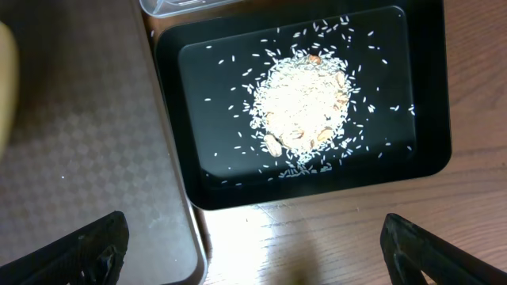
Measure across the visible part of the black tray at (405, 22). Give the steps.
True size ≈ 27.7 cm
Edge pixels: (171, 120), (446, 76)
Size in pixels = √((446 - 171)² + (120 - 76)²) = 278 px
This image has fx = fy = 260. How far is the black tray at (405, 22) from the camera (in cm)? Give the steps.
Depth = focal length · true size / size in pixels = 260 · 27.7 / 278 = 25.9 cm
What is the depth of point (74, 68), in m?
0.286
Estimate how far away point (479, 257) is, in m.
0.314
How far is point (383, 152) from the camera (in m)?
0.294
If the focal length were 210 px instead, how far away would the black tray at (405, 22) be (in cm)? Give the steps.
Depth = focal length · true size / size in pixels = 210 · 27.7 / 278 = 20.9 cm
